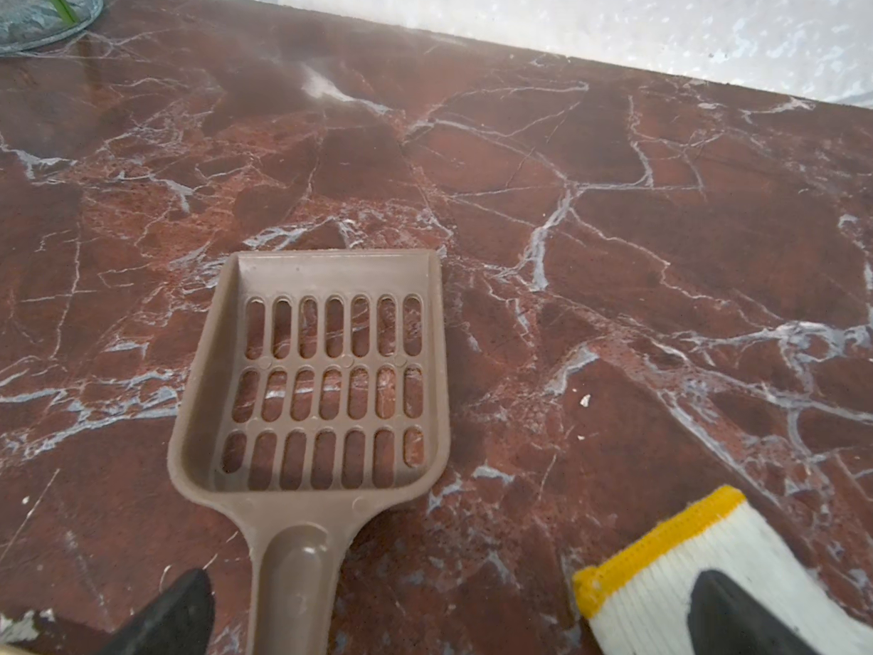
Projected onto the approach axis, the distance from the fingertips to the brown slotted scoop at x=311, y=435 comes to 8cm.
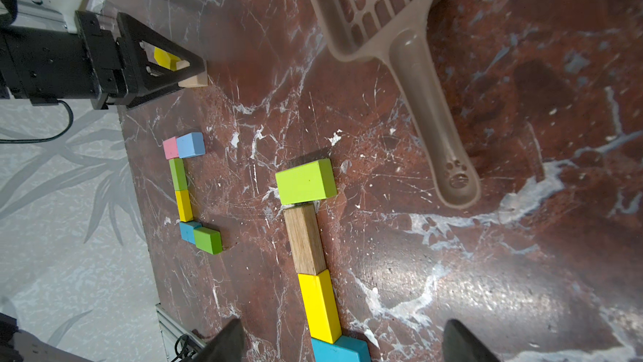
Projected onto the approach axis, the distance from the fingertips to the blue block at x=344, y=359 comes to 7cm.
